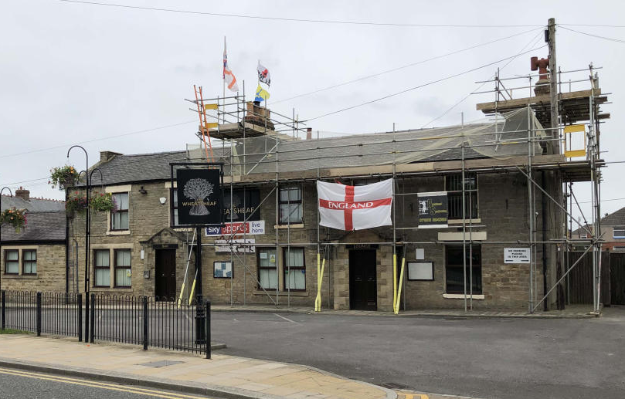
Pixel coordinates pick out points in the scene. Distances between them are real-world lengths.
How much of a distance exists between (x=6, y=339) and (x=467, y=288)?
15.7 metres

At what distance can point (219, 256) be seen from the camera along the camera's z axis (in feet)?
94.8

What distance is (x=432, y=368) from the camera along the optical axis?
1285 cm

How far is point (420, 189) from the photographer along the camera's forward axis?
25101 mm

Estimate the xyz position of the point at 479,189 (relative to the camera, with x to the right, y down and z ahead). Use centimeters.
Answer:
(621, -38, 2411)

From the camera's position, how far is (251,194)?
2870 centimetres

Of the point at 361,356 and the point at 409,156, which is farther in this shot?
the point at 409,156

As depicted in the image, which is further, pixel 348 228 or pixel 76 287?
pixel 76 287

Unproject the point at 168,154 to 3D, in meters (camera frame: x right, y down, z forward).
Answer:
(-7.22, -2.24, 31.86)

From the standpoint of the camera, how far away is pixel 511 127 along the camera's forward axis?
78.7 feet

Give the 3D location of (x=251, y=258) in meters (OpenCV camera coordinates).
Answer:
(-2.69, 2.61, 28.21)

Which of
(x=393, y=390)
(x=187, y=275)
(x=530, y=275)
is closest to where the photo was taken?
(x=393, y=390)

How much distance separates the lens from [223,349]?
15.1 m

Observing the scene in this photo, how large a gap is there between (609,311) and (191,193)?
15967mm

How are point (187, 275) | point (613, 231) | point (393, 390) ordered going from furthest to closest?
point (613, 231)
point (187, 275)
point (393, 390)

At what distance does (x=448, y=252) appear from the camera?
24647 mm

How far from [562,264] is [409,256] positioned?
6286 mm

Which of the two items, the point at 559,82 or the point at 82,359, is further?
the point at 559,82

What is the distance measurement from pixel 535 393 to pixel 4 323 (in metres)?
15.2

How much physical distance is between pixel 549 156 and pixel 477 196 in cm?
310

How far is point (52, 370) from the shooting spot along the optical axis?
12.2 meters

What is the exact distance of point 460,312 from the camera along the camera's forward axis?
22.8 m

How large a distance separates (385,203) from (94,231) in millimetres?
15887
